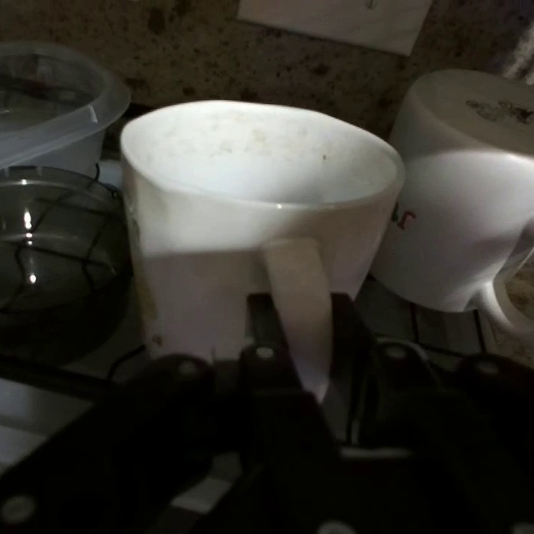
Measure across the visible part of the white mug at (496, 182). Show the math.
Real size ≈ 12.4 cm
Opposite edges: (479, 309), (511, 81)
Size in the image = √((511 - 479)² + (309 - 81)²) = 230 px
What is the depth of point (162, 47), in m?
0.38
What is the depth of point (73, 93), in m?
0.37
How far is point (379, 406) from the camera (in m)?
0.12
